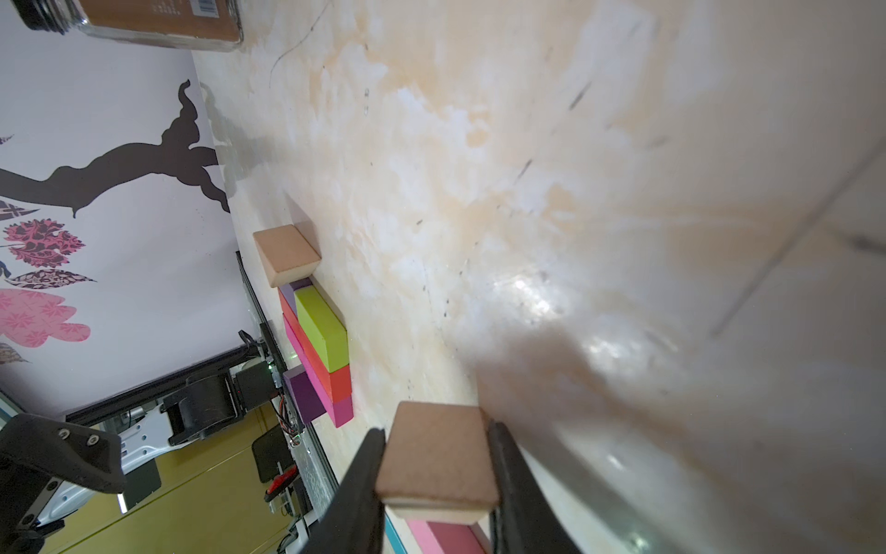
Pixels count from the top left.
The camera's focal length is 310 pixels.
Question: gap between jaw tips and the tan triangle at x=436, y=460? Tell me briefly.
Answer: From the fingertips, the distance to the tan triangle at x=436, y=460 comes to 1.7 cm.

